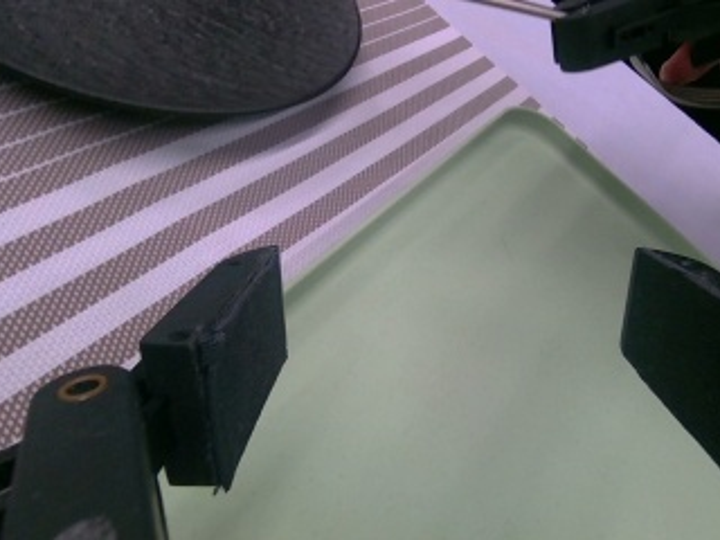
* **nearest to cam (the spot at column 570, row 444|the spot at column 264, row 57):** The spot at column 570, row 444
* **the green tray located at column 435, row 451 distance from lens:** 18.0 centimetres
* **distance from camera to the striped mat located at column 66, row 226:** 18.1 centimetres
